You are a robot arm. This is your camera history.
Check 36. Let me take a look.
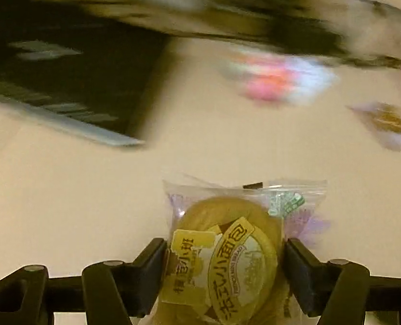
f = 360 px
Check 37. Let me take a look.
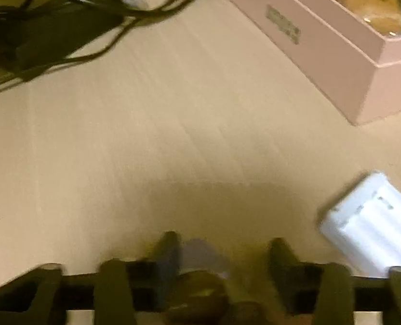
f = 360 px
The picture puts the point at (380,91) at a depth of 21 cm.
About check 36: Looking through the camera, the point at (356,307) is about 7 cm away.
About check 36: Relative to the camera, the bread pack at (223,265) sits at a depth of 12 cm.
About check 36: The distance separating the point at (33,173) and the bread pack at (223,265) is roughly 18 cm.
